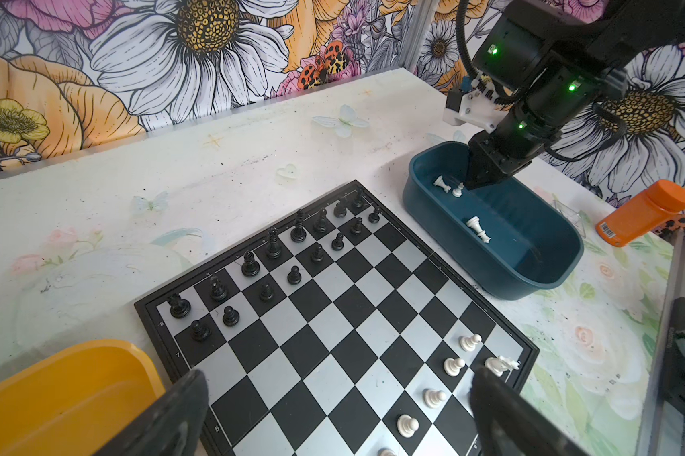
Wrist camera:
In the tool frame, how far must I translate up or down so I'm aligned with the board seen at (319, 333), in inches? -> The gripper's vertical error to the board seen at (319, 333), expressed in its own frame, is 5.1 inches down.
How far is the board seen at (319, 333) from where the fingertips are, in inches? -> 7.8 inches, roughly.
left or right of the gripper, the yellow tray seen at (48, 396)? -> The yellow tray seen at (48, 396)? left.
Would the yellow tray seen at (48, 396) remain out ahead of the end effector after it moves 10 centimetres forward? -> No
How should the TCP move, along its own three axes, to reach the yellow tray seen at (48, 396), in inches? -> Shift 8.7 inches to the left, 4.4 inches down and 2.9 inches forward.
